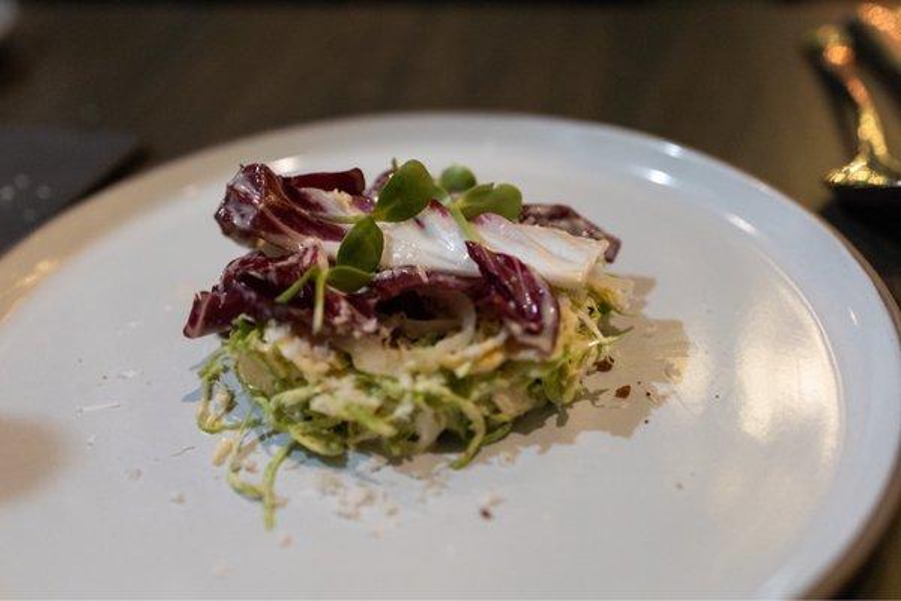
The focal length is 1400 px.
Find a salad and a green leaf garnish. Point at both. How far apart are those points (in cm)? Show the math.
Salad: at (395, 314), depth ≈ 36.1 cm
Green leaf garnish: at (406, 193), depth ≈ 37.6 cm
Difference across the image ≈ 3.3 cm
Depth difference = 37.6 - 36.1 = 1.5 cm
Total distance = √(difference across the image² + depth difference²) = √(3.3² + 1.5²) = 3.6 cm
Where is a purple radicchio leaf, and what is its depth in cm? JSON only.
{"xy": [262, 292], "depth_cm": 36.0}
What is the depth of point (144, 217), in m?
0.466
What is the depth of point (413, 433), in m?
0.350
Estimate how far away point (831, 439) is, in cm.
33.8
